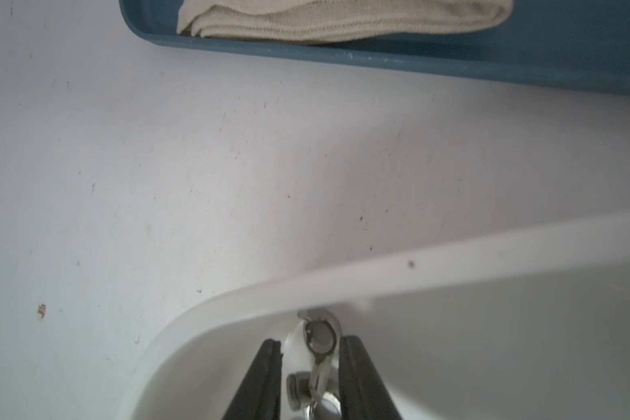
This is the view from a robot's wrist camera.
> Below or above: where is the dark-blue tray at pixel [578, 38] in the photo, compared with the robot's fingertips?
above
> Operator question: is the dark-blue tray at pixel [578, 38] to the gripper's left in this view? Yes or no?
no
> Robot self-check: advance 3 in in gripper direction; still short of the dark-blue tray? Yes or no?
no
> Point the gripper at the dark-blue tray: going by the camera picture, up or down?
up
